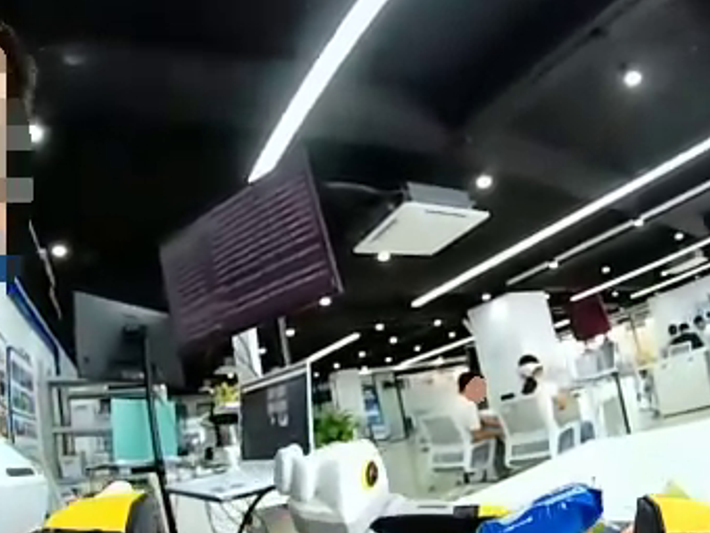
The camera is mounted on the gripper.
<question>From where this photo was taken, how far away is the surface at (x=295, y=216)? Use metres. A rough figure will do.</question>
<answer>1.04 metres</answer>
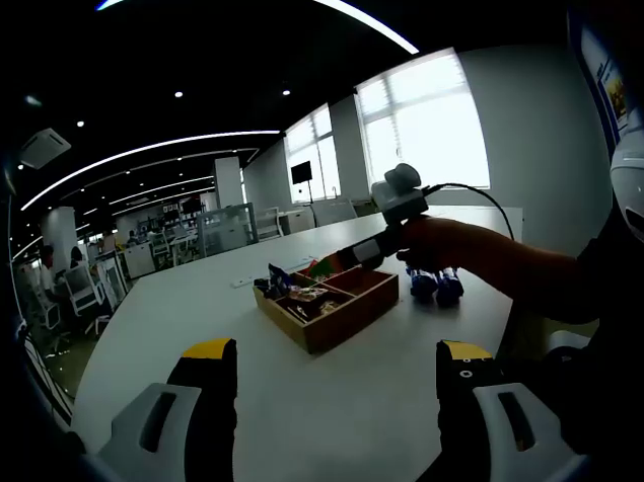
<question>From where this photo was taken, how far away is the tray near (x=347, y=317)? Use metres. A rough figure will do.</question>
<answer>0.30 metres</answer>
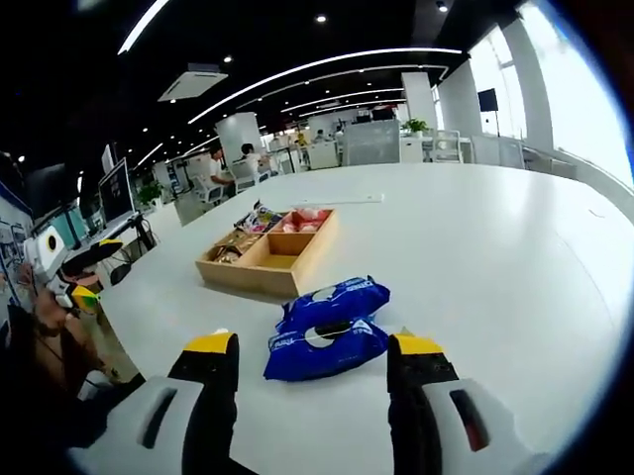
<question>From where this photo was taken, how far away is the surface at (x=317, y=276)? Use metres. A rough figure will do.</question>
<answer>0.30 metres</answer>
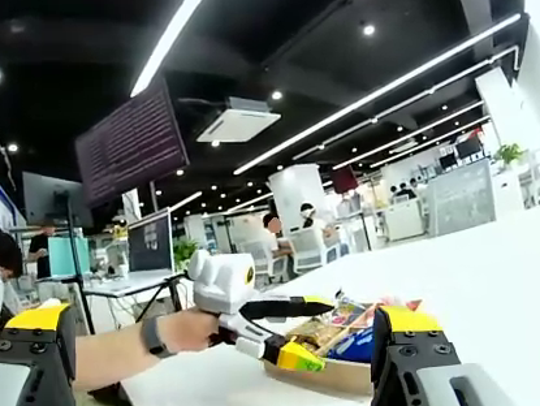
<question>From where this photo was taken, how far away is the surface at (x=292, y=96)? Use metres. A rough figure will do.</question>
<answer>3.93 metres</answer>
